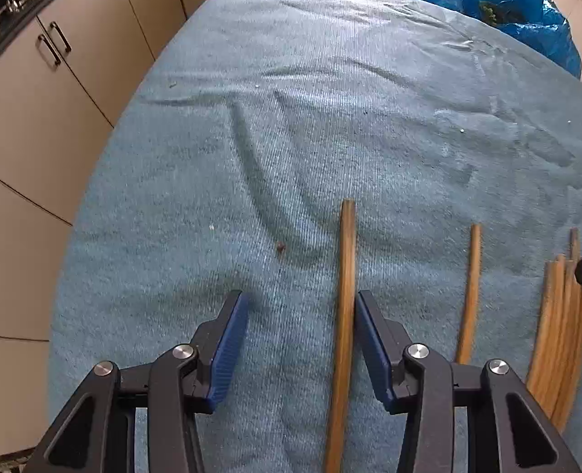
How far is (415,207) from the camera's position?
140 millimetres

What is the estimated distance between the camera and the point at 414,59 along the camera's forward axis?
0.179 meters

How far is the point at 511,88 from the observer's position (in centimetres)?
17.5

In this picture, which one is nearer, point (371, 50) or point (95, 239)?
point (95, 239)

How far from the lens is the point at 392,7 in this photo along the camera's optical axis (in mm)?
207

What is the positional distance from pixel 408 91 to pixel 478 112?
0.061 metres

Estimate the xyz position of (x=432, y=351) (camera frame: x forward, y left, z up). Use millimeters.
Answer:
(72, -42, -35)

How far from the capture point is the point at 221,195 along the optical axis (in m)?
0.143

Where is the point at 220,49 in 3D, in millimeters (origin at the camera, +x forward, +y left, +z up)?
(181, 57, 148)

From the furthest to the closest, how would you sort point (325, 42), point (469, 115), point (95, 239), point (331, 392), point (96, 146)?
point (96, 146) → point (325, 42) → point (469, 115) → point (95, 239) → point (331, 392)

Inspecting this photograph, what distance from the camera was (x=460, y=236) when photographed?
0.443ft

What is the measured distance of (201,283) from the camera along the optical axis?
0.129 meters

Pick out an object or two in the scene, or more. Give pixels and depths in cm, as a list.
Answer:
- blue-green cloth (303,112): 15.9 cm

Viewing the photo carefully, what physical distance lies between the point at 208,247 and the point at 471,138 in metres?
0.182

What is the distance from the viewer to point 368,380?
0.115 m

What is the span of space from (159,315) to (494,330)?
0.584 feet

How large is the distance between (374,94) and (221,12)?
181mm

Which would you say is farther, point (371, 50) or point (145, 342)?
point (371, 50)
